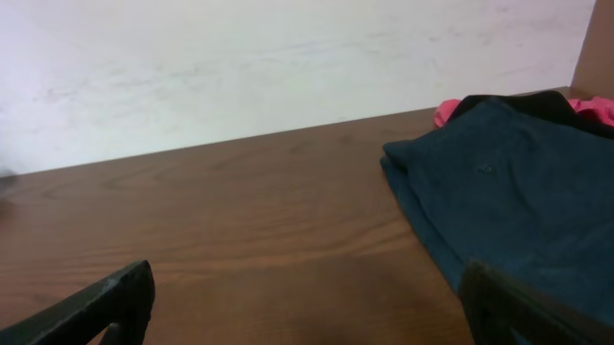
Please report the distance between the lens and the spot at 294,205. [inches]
about 16.1 inches
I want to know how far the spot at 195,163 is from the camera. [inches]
about 22.0 inches
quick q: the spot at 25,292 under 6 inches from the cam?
no
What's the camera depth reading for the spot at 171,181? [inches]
about 20.2 inches
